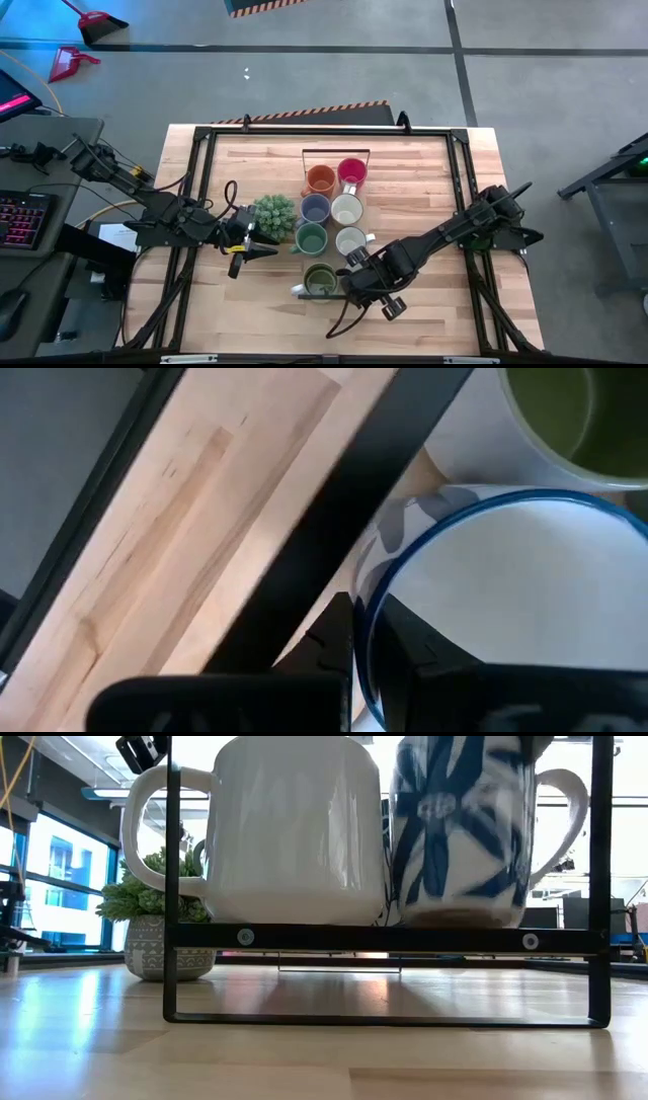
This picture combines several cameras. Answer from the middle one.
Question: Depth check: which is nearer the camera, the surface at (207, 537) or the surface at (631, 601)? Reply in plain English.
Answer: Of the surface at (631, 601) and the surface at (207, 537), the one nearer the lens is the surface at (631, 601).

Question: Which one is less deep in the scene, the surface at (88, 478) or the surface at (465, 613)? Reply in plain English.
Answer: The nearer to the camera, of the surface at (88, 478) and the surface at (465, 613), is the surface at (465, 613).

Question: What's the z-distance of the blue-patterned mug at (506, 591) from the camera? Reply in plain English.
Answer: The blue-patterned mug at (506, 591) sits 11 cm from the camera.

Question: Which one's nearer, the surface at (395, 532) or the surface at (207, 571)? Reply in plain English.
Answer: Between the surface at (395, 532) and the surface at (207, 571), the one closer to the camera is the surface at (395, 532).

Question: Tell me the distance between the surface at (631, 601) and the blue-patterned mug at (506, 591). Reply in plain English.
Answer: Between the surface at (631, 601) and the blue-patterned mug at (506, 591), the distance is 3 cm.

